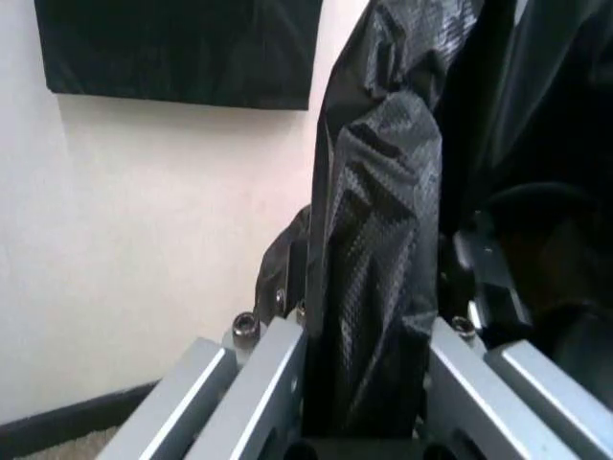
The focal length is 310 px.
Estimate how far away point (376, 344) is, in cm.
7.8
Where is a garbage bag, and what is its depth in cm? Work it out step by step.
Pixel: (243, 53)
Edges: (43, 54), (313, 54)
Apparent size = 313 - 43 = 270 px
Real size ≈ 30.5 cm
Depth = focal length · real size / apparent size = 310 · 30.5 / 270 = 35.0 cm
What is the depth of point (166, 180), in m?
0.42
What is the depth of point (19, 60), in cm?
31.9
